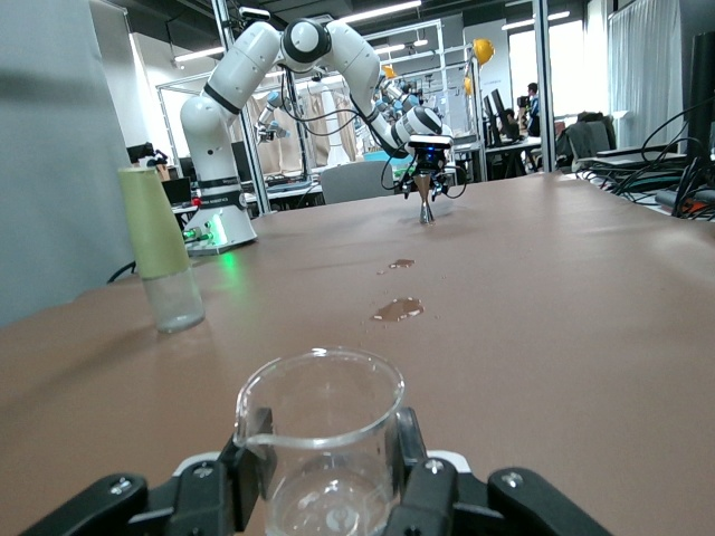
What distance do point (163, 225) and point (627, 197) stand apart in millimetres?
1047

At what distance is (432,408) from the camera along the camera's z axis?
0.355 meters

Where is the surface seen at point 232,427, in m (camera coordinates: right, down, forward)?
(-0.111, 0.137, 0.375)

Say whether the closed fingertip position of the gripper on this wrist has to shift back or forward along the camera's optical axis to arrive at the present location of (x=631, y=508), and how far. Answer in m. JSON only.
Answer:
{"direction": "forward", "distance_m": 0.072}

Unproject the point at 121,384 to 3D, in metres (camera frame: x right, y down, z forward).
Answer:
(-0.272, 0.131, 0.489)

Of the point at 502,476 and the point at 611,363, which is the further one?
the point at 611,363

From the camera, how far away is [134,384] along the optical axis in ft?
1.586

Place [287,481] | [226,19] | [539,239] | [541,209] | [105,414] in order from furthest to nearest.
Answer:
1. [226,19]
2. [541,209]
3. [539,239]
4. [105,414]
5. [287,481]

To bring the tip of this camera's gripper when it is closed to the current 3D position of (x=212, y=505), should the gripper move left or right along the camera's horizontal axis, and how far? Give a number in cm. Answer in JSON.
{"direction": "left", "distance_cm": 2.2}

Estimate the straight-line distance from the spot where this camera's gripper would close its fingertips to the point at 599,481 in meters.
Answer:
0.192

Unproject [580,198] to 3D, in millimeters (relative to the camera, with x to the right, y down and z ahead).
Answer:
(549, -179, 1075)

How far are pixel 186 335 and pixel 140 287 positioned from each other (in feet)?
1.317

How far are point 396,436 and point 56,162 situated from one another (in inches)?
74.22

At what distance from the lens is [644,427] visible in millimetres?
292

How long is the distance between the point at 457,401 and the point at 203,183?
981 mm

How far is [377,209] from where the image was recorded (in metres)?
1.466

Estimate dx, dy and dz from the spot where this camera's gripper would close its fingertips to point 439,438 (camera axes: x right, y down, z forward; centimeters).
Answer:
(6.9, 6.4, 15.3)

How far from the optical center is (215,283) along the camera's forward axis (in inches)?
34.08

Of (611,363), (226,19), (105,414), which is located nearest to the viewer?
(611,363)

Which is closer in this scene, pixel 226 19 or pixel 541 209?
pixel 541 209

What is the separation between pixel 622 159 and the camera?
1.362 m

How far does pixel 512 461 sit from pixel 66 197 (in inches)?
72.08

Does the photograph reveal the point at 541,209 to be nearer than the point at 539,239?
No

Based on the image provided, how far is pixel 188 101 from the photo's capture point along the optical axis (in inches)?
41.13

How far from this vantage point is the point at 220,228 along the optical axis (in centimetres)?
115.4

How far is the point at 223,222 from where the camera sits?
1.156 meters

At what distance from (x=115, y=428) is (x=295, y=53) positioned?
980mm
